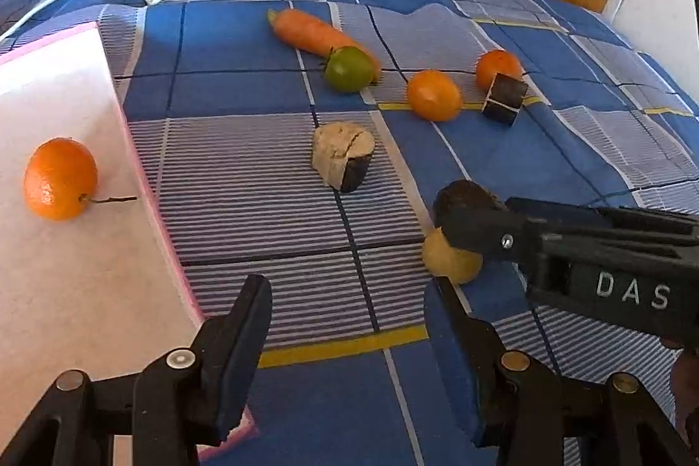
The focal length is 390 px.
How wide does the green fruit near x=347, y=67 measure? Answer: ~1.3 inches.
If you measured straight from the carrot near x=294, y=28 to the green fruit near x=347, y=67 with a ruler, what would you get? Answer: ~2.7 inches.
I'd like the distance from the camera to the green fruit near x=347, y=67. Answer: ~10.0 inches.
depth of the carrot near x=294, y=28 Answer: ~11.2 inches.
